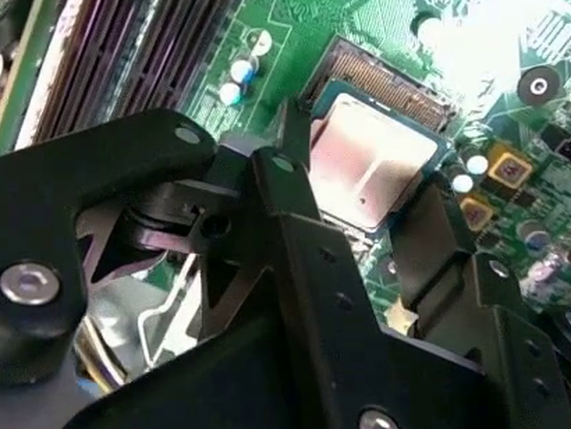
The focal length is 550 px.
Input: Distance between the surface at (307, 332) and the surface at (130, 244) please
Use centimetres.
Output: 4.7
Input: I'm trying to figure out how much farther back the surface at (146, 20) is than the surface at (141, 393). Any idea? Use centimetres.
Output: 8.5
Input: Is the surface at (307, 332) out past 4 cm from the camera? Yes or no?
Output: yes
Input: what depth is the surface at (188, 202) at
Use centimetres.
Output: 11.0
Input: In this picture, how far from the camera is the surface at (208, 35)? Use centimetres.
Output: 15.2
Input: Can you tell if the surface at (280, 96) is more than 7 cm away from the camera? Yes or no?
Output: yes
